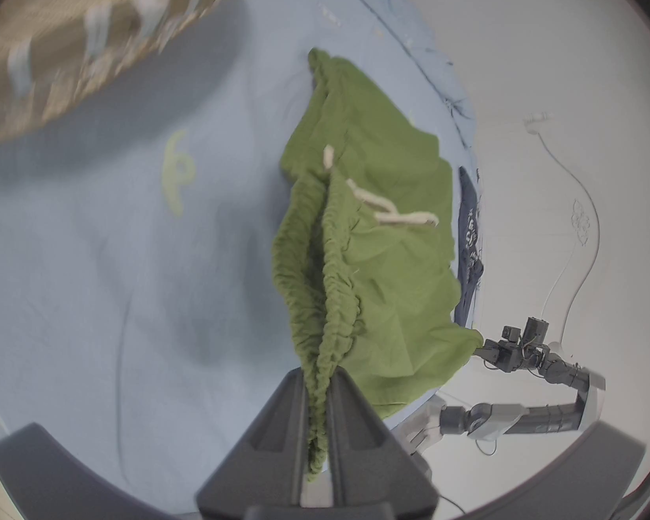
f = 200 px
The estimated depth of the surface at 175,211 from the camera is 0.106 meters.
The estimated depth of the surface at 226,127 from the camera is 0.124 meters.
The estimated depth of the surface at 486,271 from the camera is 0.862 meters.
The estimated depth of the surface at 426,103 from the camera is 0.441 meters.
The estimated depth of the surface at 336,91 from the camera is 0.164 meters.
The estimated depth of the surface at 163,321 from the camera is 0.100 meters.
